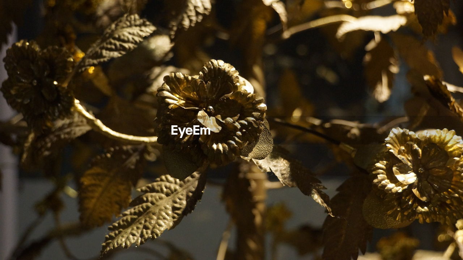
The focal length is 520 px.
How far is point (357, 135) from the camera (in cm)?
41.7
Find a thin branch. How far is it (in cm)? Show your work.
Position in the image: (108, 130)
Opposite edges: (74, 108), (156, 141)
Size in the image = sqrt((156 - 74)^2 + (141 - 108)^2) = 88 px
Physical size ≈ 6.2 cm
Distance from the camera = focal length * physical size / size in the image = 520 * 6.2 / 88 = 36.6 cm
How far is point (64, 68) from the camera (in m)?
0.36
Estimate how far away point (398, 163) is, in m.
0.33
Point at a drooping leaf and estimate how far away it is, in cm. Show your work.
Position in the image: (156, 211)
Opposite edges: (101, 250), (205, 174)
Size in the image = sqrt((205 - 101)^2 + (250 - 174)^2) = 129 px
Physical size ≈ 8.7 cm
Distance from the camera = focal length * physical size / size in the image = 520 * 8.7 / 129 = 35.1 cm
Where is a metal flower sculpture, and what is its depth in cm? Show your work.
Position in the image: (211, 112)
Opposite edges: (160, 103), (263, 122)
Size in the image = sqrt((263 - 160)^2 + (122 - 103)^2) = 105 px
Physical size ≈ 6.5 cm
Distance from the camera = focal length * physical size / size in the image = 520 * 6.5 / 105 = 32.2 cm
